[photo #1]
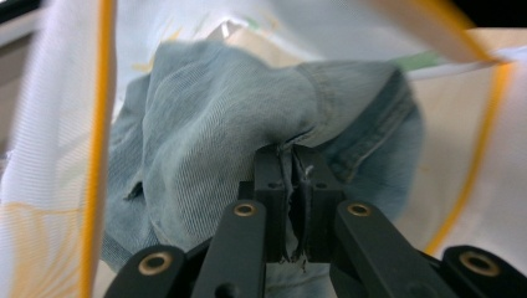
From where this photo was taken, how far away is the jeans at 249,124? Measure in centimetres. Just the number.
9.2

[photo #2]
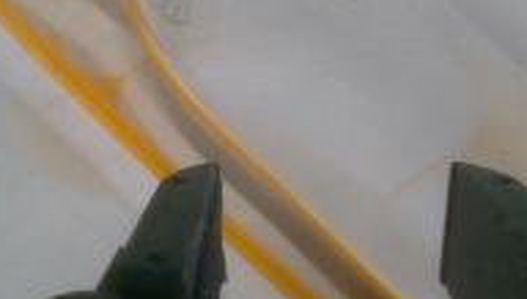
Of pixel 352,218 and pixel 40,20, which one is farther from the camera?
pixel 40,20

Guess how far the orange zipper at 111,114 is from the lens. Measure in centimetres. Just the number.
17.1

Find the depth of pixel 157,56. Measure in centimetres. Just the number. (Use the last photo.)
17.9

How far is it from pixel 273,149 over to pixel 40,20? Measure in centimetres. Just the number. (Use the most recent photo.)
8.3

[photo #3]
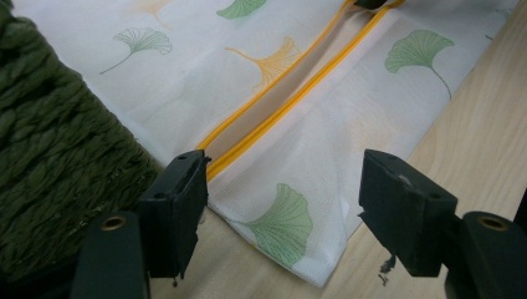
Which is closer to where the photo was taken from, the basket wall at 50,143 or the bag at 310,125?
basket wall

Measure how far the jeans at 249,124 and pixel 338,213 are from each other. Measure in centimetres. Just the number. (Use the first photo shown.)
4.1

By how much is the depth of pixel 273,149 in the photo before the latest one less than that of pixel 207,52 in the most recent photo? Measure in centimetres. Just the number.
4.3

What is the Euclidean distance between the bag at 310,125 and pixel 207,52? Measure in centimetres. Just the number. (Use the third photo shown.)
10.2

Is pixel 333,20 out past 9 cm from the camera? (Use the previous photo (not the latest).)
Yes.

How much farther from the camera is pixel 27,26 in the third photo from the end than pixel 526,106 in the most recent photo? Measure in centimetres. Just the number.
96.9

